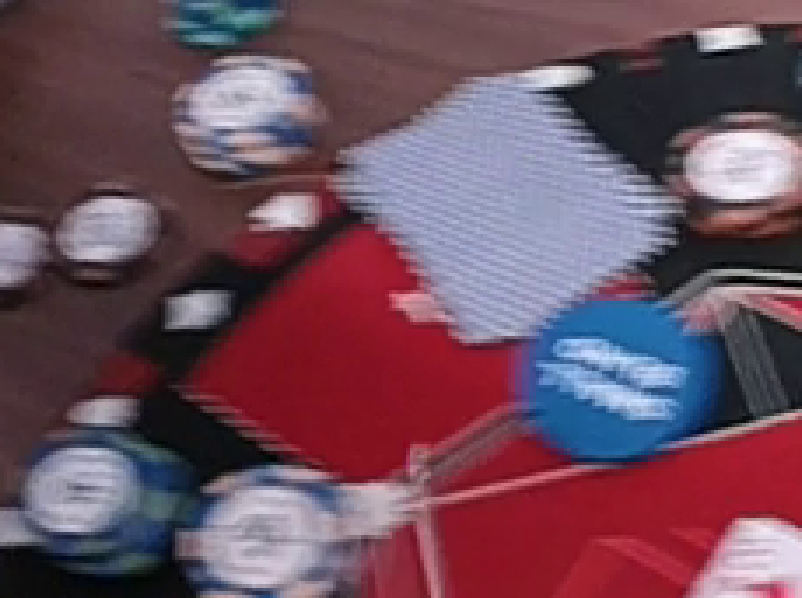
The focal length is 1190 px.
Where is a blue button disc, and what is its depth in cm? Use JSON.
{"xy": [618, 382], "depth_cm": 30.3}
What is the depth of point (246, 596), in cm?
27.1
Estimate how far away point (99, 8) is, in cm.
44.8
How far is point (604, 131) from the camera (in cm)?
36.0
